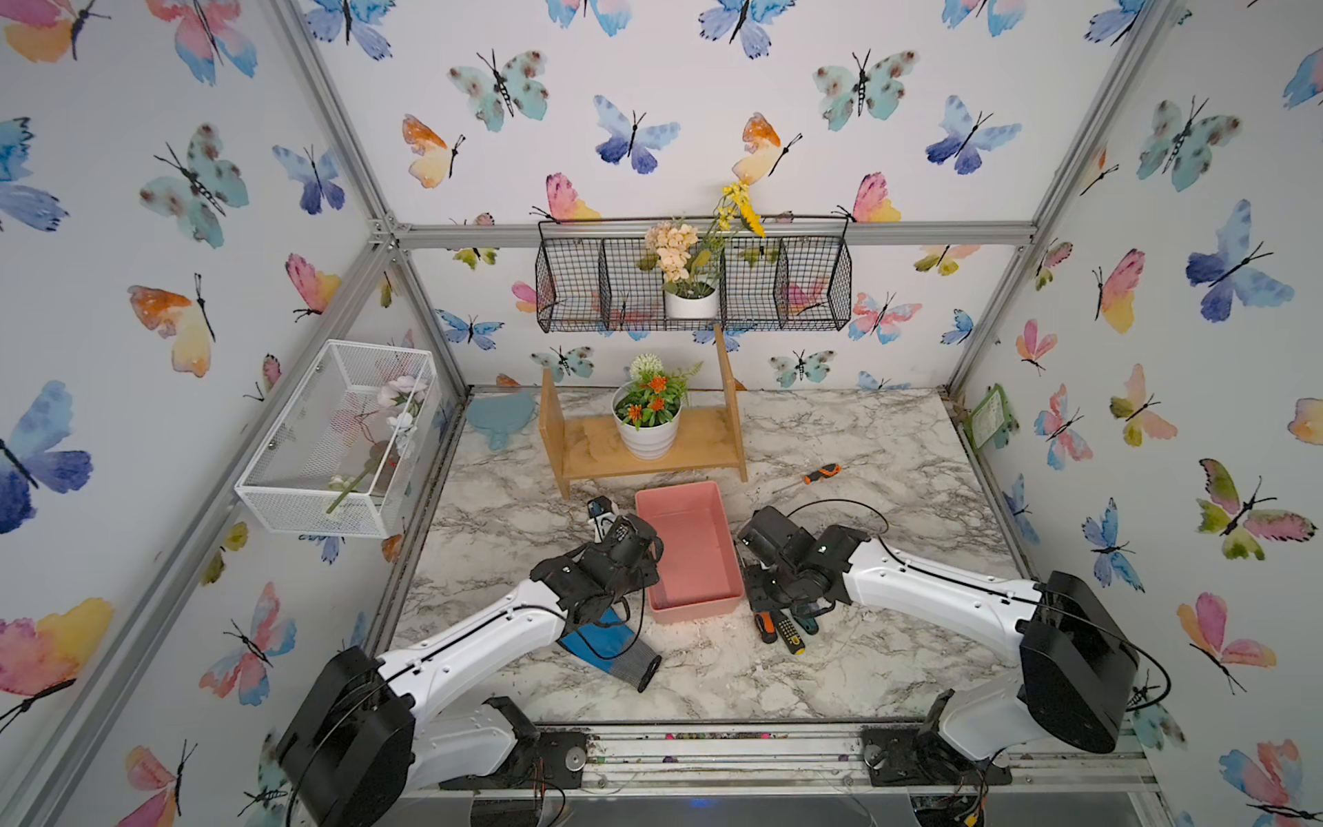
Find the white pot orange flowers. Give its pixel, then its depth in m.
(648, 406), 0.901 m
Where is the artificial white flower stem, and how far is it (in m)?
(398, 395), 0.782 m
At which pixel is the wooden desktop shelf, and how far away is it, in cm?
(583, 446), 103.5 cm
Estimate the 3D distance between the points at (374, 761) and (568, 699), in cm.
45.4
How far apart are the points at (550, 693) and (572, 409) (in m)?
0.607
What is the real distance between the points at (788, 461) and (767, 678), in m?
0.444
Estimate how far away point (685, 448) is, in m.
1.028
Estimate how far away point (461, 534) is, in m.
0.995
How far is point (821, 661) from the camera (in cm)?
84.6
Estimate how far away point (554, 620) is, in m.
0.551
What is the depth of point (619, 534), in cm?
64.3
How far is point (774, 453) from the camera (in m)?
1.122
